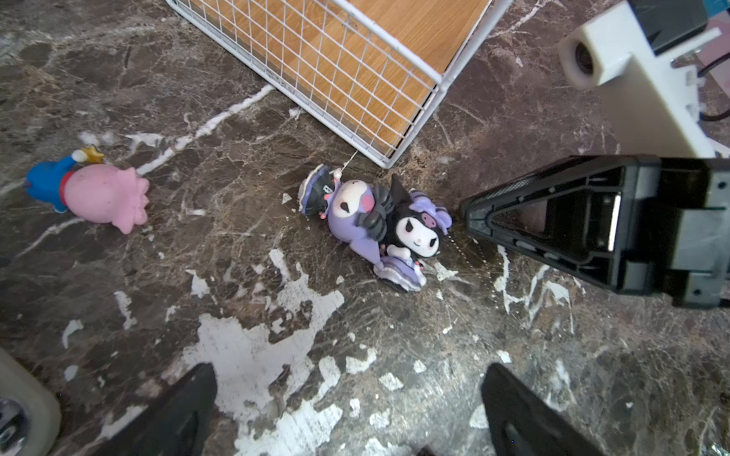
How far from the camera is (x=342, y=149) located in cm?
20.4

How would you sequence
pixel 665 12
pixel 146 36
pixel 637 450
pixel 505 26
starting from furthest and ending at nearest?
1. pixel 505 26
2. pixel 637 450
3. pixel 146 36
4. pixel 665 12

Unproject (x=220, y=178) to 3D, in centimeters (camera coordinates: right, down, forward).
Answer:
(-9.4, -3.0, 17.3)

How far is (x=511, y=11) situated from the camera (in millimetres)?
301

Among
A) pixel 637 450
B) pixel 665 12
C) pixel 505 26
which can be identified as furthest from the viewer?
pixel 505 26

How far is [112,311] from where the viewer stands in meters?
0.141

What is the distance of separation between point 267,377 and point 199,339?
43 mm

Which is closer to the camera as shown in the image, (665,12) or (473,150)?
(665,12)

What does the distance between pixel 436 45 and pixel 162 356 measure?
0.941 ft

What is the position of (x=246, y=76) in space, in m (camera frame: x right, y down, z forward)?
(-0.087, -0.104, 0.195)

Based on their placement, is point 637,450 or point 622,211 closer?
point 622,211

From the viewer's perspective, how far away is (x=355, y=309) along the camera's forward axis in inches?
7.05

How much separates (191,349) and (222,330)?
0.057 feet

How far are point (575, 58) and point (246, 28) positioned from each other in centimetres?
21.3

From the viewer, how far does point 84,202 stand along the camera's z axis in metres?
0.129

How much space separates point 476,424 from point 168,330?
192mm

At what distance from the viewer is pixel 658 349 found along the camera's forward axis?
243 mm

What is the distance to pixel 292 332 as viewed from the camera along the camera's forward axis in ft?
0.540

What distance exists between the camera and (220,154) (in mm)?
177

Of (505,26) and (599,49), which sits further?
(505,26)

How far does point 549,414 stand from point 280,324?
0.434ft

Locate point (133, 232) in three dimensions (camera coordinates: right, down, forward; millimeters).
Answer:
(-134, 2, 152)

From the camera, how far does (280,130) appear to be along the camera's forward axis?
0.634 feet
